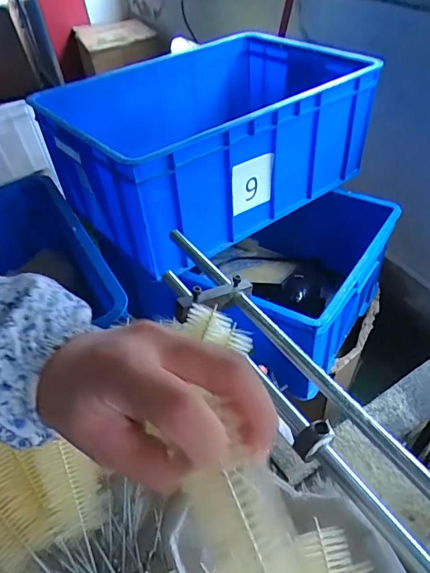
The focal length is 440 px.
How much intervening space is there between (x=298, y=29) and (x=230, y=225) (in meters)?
0.867

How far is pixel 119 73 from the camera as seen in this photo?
94.4 centimetres

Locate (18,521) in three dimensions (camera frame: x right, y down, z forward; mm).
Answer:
(-156, 187, 350)

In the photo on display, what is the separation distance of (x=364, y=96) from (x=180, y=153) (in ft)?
1.601

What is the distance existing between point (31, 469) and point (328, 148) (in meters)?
0.835

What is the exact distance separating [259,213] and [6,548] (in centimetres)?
70.0

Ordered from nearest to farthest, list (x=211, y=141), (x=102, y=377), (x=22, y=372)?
(x=102, y=377), (x=22, y=372), (x=211, y=141)

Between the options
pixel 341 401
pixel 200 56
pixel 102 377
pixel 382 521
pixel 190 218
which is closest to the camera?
pixel 102 377

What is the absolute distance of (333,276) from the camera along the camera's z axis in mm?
1075

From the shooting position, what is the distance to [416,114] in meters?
1.387

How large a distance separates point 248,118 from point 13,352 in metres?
0.639

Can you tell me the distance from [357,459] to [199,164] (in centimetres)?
50.2

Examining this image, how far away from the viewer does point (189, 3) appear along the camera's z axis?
201.2 cm

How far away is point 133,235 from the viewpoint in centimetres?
80.4

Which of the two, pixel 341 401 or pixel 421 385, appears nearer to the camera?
pixel 341 401

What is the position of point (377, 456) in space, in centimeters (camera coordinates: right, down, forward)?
(16.8, 17.6, 45.5)

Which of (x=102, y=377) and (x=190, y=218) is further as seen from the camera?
(x=190, y=218)

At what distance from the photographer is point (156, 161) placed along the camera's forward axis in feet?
2.138

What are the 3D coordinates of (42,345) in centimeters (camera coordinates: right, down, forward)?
(-8.2, 2.8, 20.9)

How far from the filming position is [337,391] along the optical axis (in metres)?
0.399

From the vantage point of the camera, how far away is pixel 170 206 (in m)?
0.731

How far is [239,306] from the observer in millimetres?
494
